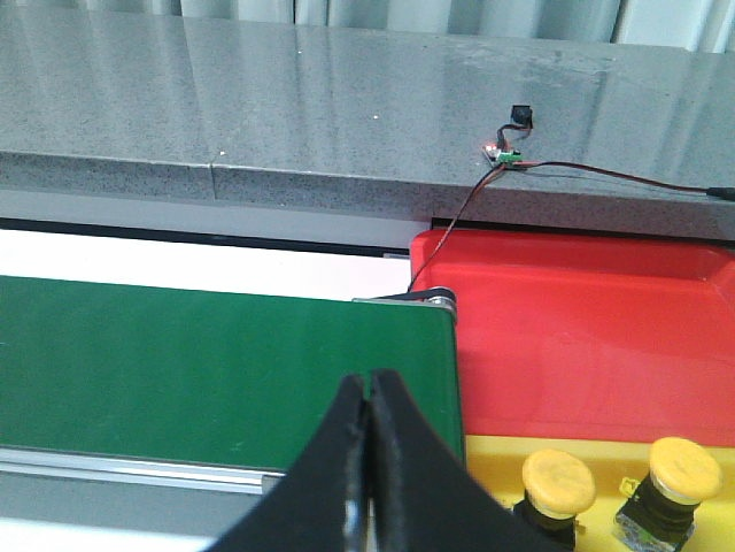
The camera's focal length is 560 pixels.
point x=457, y=255 depth (from camera) (millimetres): 586
measured depth of point x=82, y=296 (millimetres): 417
point x=556, y=495 range from camera (millimetres): 293
point x=457, y=255 ↔ point x=82, y=296 distance (millimetres): 349
larger camera distance point x=325, y=439 or point x=178, y=197: point x=178, y=197
